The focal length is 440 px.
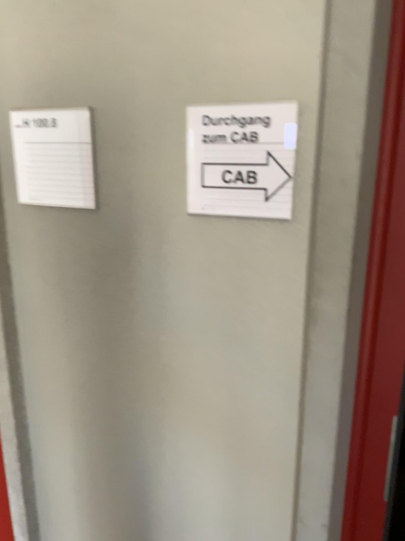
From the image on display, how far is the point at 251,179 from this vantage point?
33.6 inches

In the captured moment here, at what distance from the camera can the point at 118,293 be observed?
1.03 metres

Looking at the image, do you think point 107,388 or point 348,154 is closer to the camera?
point 348,154

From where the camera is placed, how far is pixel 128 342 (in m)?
1.05

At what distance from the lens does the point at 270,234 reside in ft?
2.85

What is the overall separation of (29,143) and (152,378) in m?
0.61

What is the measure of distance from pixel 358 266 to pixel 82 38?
718mm

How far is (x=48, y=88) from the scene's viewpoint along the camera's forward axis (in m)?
0.97

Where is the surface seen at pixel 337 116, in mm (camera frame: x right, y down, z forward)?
(227, -247, 742)

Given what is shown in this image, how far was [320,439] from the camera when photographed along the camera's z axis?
0.89m

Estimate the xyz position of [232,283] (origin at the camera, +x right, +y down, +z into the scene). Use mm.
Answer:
(63, 38, 920)

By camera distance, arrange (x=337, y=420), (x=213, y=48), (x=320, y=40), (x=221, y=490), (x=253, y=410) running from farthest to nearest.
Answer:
(x=221, y=490) → (x=253, y=410) → (x=337, y=420) → (x=213, y=48) → (x=320, y=40)

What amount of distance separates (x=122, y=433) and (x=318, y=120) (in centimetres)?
86

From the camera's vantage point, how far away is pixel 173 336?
1001mm

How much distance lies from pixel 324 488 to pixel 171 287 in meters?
0.52

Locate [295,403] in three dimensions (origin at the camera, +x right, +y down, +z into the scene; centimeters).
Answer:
(20, 29, 93)

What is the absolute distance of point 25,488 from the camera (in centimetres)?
128

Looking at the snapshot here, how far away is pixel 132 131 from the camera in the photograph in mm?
920

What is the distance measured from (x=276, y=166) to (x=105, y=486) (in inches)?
37.0

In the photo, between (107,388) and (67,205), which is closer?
(67,205)

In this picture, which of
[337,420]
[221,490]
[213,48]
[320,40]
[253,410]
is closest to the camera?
[320,40]

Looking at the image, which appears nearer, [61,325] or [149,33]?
[149,33]

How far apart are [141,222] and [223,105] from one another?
0.97 ft
